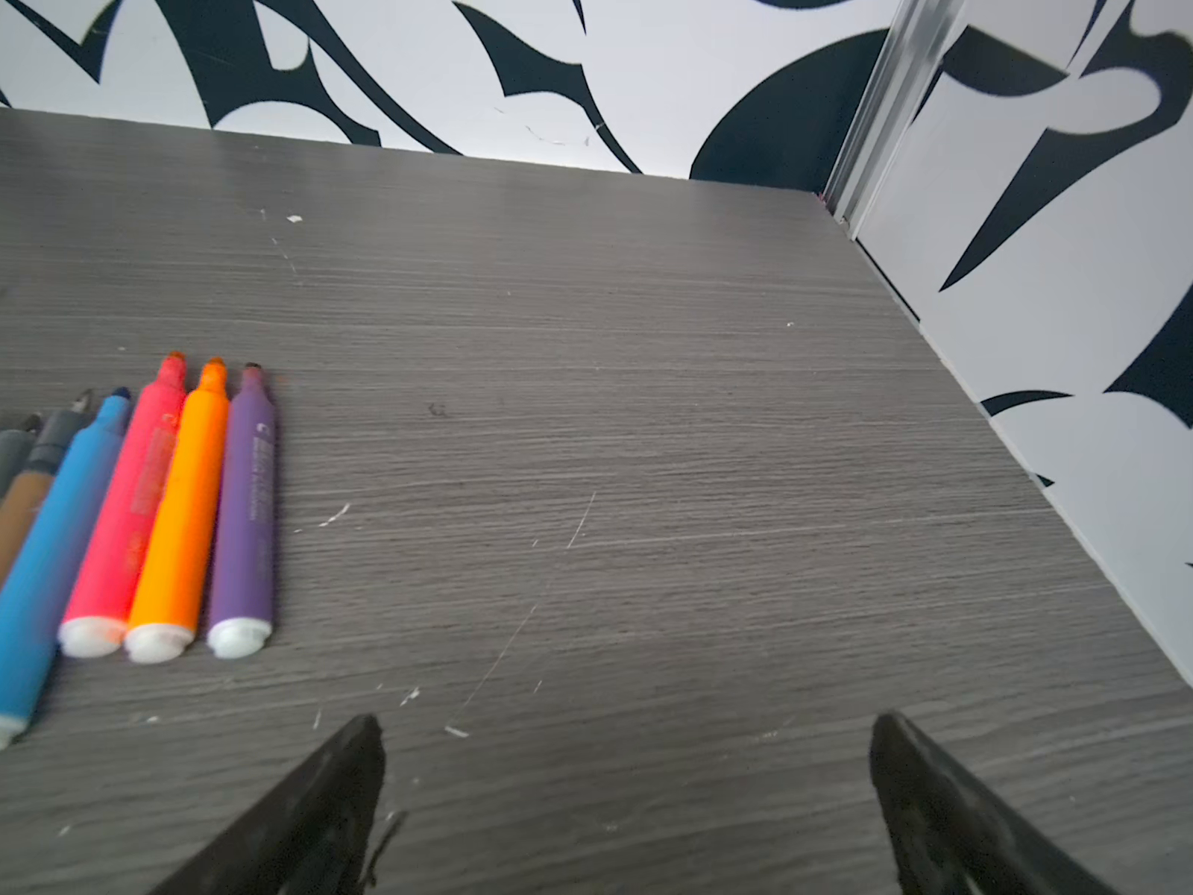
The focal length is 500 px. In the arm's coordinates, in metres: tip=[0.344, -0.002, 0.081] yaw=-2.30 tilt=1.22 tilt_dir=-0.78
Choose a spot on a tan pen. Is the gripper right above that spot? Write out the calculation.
Tan pen: at (69, 418)
Spot straight below the gripper: (613, 813)
Offset right in the picture ≈ -0.213 m
Offset up in the picture ≈ 0.110 m
Picture right, in the arm's axes = (cos(yaw), sin(yaw)) = (cos(-2.30), sin(-2.30)) = (-0.666, -0.746)
Picture up, in the arm's axes = (-sin(yaw), cos(yaw)) = (0.746, -0.666)
Move = offset right · picture right + offset up · picture up = -0.213 · (-0.666, -0.746) + 0.110 · (0.746, -0.666) = (0.224, 0.086) m
Goal = tip + move = (0.344, -0.002) + (0.224, 0.086) = (0.568, 0.084) m
Length of the move = √(0.224² + 0.086²) = 0.240 m
Lined up (within 0.02 m)? 0.240 ≥ 0.02, so no
